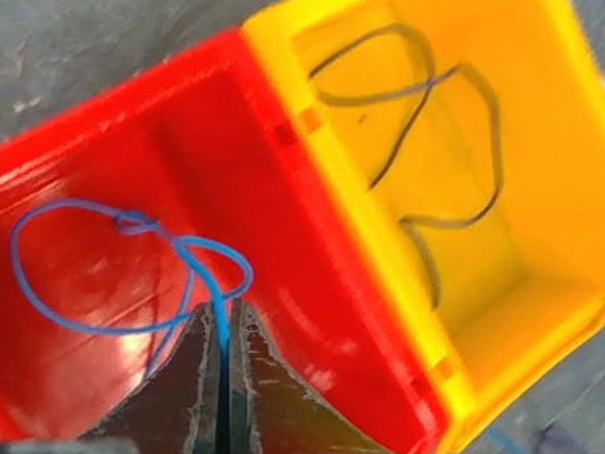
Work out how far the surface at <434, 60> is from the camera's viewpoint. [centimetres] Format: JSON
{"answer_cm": 31.1}
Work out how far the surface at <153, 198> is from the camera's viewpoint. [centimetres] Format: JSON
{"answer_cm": 26.3}
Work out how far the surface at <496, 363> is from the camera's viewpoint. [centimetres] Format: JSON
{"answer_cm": 28.3}
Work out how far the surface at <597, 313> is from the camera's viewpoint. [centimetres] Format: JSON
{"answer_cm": 30.5}
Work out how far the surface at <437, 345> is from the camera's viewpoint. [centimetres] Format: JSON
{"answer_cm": 22.2}
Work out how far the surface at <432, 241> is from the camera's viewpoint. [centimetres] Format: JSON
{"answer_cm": 31.7}
